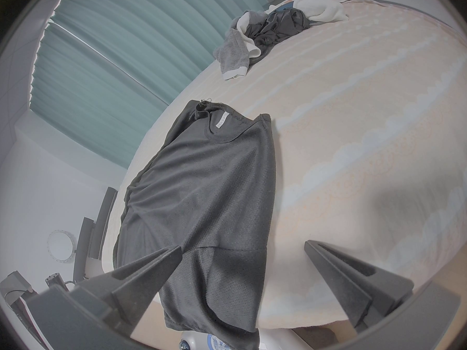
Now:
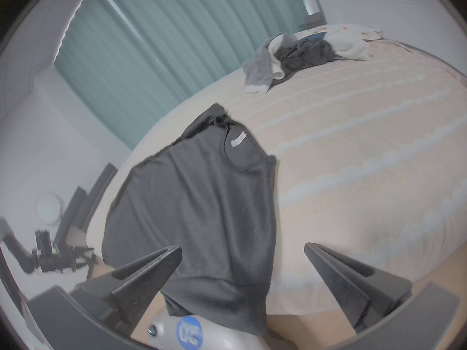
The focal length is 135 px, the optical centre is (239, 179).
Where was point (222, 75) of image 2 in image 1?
[198, 73]
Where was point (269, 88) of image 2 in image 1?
[248, 68]
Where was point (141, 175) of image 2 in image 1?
[137, 189]
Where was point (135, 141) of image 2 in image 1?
[129, 159]
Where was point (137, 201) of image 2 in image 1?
[138, 221]
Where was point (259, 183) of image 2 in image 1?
[262, 173]
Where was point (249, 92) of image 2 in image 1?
[228, 78]
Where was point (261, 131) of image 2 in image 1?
[250, 112]
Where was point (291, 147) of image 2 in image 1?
[291, 122]
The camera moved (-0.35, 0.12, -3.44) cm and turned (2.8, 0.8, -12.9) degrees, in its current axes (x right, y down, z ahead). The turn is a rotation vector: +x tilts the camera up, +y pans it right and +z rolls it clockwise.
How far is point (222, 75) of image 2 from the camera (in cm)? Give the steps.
In image 1: (198, 73)
Lens distortion: too large to triangulate
Depth ≈ 132.9 cm
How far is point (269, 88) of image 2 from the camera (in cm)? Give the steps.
In image 1: (248, 68)
Lens distortion: too large to triangulate
Depth ≈ 34.2 cm
